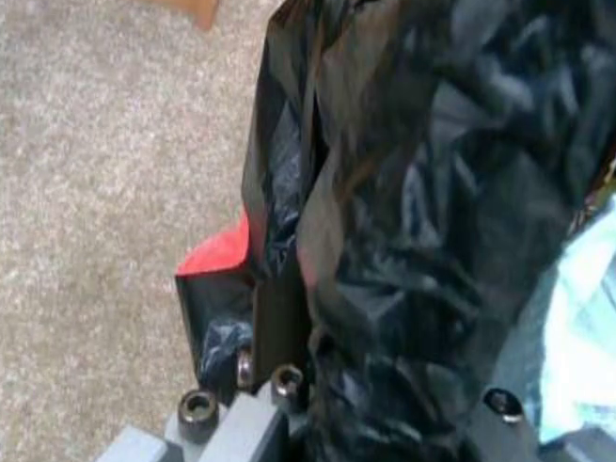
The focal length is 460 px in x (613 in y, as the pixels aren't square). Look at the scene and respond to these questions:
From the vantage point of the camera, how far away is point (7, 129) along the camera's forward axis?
39.9cm

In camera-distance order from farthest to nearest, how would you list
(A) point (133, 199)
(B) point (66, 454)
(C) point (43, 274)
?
(A) point (133, 199)
(C) point (43, 274)
(B) point (66, 454)

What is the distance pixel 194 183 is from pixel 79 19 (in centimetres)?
18.9

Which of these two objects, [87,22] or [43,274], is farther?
[87,22]

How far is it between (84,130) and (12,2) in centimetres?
14.5

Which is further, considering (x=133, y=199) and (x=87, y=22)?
(x=87, y=22)

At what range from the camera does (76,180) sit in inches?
15.52

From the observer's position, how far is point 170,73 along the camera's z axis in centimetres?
46.3

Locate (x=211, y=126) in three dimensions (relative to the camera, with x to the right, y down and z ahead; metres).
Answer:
(-0.095, -0.076, 0.448)

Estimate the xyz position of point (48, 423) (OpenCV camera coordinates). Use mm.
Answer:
(-189, 105, 315)

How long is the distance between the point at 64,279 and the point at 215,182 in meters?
0.14

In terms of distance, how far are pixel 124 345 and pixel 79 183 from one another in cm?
12.2

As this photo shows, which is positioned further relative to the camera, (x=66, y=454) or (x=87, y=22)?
(x=87, y=22)

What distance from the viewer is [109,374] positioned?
13.31 inches

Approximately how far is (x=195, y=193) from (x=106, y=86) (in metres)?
0.12

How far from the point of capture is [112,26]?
0.47m

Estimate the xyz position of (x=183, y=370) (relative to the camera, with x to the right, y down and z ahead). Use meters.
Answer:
(-0.098, 0.082, 0.351)

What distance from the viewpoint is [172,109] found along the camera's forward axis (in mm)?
446

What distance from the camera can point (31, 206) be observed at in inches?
14.79

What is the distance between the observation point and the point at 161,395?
340mm

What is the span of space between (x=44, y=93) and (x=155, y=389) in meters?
0.24

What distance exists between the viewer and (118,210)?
1.285 feet

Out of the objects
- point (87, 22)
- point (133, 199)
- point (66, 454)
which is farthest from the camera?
point (87, 22)
